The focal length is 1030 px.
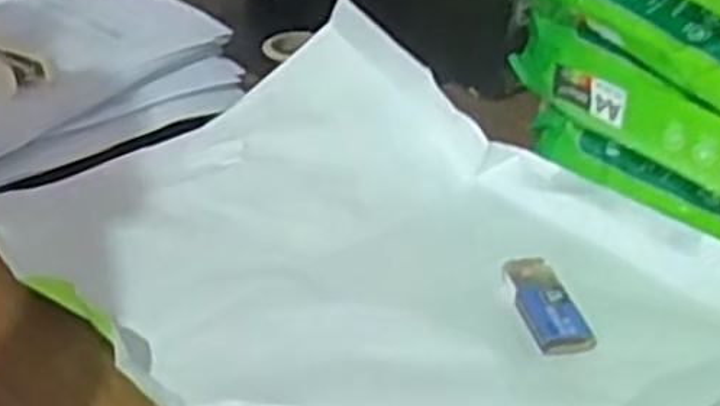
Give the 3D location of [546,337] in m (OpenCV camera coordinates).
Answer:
(0.108, 0.078, 0.600)

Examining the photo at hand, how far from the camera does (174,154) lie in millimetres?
723

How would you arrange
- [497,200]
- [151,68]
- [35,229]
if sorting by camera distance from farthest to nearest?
[151,68]
[497,200]
[35,229]

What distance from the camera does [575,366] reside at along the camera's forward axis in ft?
1.939

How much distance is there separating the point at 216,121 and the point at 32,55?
15.0 cm

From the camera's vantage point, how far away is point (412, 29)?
3.162ft

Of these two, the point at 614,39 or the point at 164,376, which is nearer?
the point at 164,376

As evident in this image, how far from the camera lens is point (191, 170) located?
0.724 m

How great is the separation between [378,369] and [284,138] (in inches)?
9.51

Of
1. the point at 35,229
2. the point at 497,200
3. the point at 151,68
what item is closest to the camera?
the point at 35,229

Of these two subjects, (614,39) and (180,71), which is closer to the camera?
(614,39)

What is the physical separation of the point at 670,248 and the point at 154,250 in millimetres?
333

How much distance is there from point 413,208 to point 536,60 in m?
0.139

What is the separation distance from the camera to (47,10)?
86.6 cm

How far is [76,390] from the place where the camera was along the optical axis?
0.563m

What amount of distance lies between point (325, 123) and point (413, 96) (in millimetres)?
69

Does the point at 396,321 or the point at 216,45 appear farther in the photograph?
the point at 216,45

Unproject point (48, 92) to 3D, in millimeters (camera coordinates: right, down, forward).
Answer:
(-230, -82, 753)

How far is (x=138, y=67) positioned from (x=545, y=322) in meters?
0.392

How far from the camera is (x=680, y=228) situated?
0.661 meters

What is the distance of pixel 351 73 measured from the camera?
2.543ft

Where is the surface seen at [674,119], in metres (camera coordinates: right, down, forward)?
(0.193, -0.051, 0.638)

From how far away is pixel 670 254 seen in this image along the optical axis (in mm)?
666
